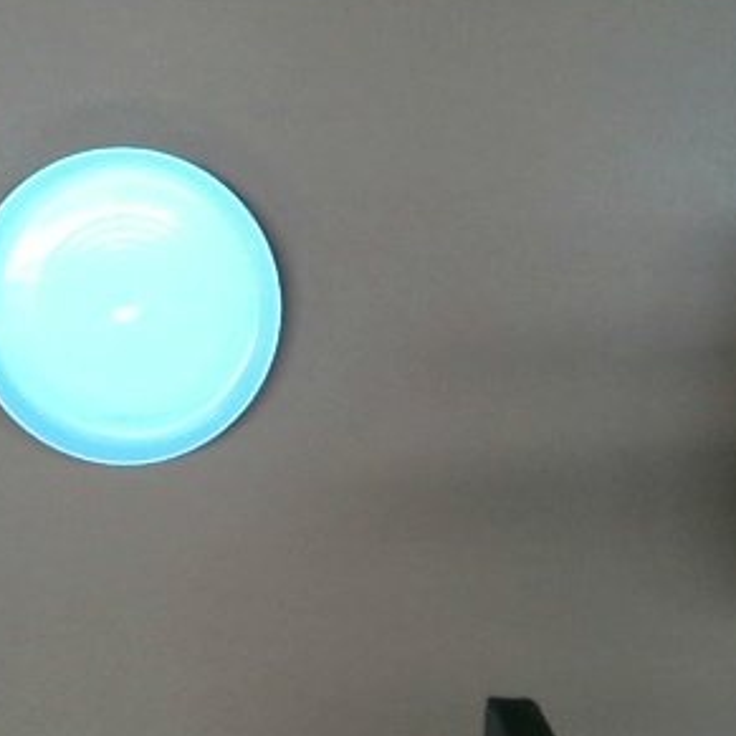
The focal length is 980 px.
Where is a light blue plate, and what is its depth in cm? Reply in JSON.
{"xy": [122, 282], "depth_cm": 58.4}
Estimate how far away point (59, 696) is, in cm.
61.6
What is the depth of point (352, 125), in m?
0.575
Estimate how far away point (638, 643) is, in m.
0.600
